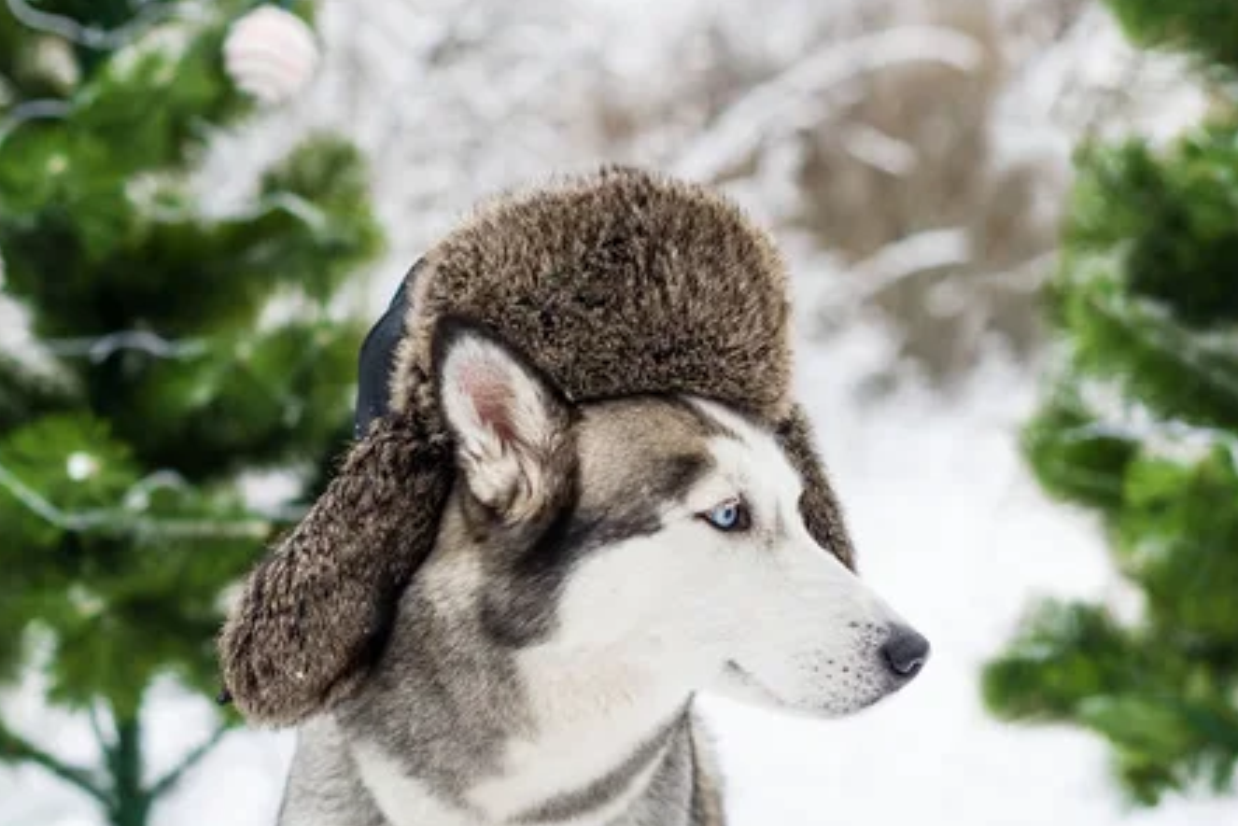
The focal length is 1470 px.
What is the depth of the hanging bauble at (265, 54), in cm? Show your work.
Edge pixels: (271, 4), (271, 104)
True span ~ 25.8 cm
Apparent span = 104 - 4 = 100 px
Distance = focal length * true span / apparent span = 1470 * 25.8 / 100 = 379.3 cm
